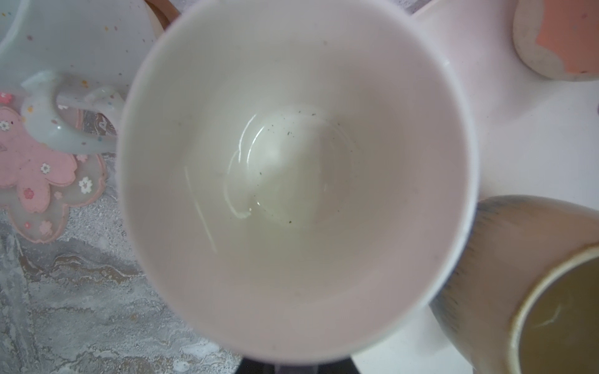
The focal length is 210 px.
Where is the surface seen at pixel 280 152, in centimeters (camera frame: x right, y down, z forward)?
(-1.0, -1.7, 12.8)

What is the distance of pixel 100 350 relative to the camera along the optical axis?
218 mm

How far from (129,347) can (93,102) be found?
0.224 metres

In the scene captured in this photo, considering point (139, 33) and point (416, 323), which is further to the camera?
point (416, 323)

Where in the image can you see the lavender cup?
[291, 168]

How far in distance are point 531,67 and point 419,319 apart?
0.645 ft

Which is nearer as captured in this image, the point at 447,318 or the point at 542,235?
the point at 542,235

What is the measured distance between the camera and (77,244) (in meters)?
0.211

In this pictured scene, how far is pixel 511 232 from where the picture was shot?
0.101 metres

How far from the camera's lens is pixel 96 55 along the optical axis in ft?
0.378

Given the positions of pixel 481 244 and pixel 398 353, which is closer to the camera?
pixel 481 244

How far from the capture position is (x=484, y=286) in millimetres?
98

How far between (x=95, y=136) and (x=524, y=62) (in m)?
0.280

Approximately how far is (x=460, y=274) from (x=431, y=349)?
0.115 m

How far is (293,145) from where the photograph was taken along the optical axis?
127 millimetres

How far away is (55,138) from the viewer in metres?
0.101

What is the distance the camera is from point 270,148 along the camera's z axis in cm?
12.7

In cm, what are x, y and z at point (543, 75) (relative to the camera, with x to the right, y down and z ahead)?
(17.9, -7.3, 15.2)
